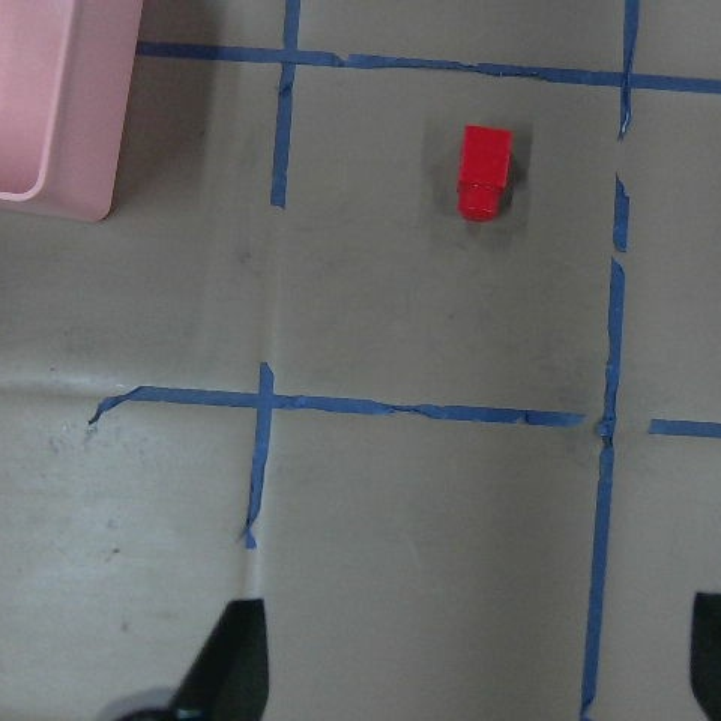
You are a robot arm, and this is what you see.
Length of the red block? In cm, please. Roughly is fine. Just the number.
6

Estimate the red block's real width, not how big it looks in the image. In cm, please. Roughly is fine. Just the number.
3

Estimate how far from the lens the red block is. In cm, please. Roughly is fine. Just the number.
45

